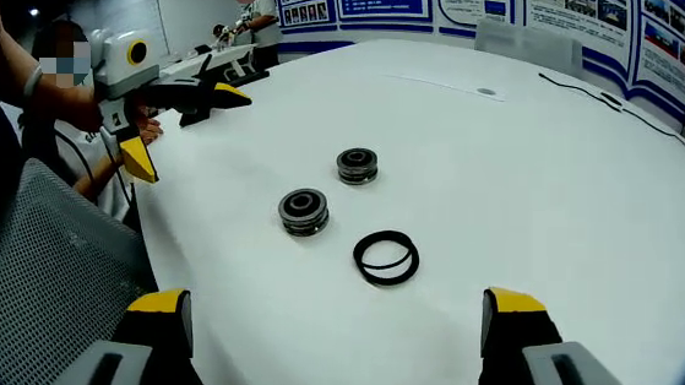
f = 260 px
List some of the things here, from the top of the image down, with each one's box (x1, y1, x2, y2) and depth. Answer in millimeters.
metal pulley wheel: [337, 147, 377, 185], 251 mm
metal pulley wheel: [278, 188, 330, 237], 206 mm
black rubber ring: [353, 231, 419, 286], 193 mm

